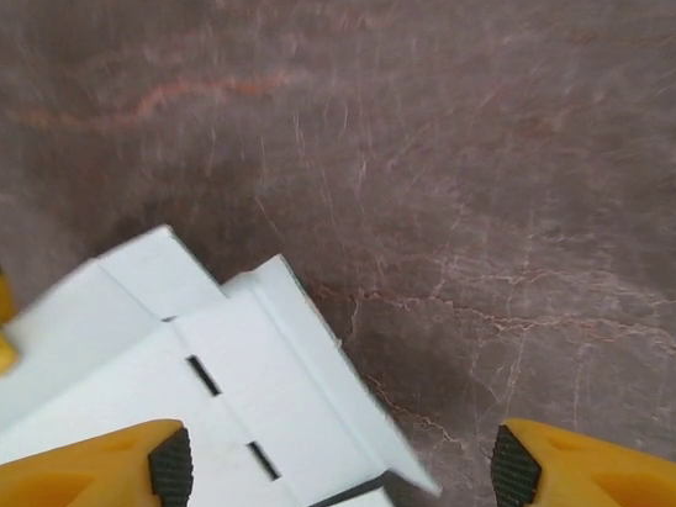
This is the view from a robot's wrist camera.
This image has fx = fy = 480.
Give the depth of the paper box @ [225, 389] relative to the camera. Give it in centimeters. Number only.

20.1

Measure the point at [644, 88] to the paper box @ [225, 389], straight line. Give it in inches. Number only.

8.3

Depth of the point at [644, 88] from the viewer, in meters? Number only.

0.192

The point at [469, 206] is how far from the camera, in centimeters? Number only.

20.6

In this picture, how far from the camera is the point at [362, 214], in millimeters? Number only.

219

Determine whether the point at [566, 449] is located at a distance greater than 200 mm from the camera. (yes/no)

No

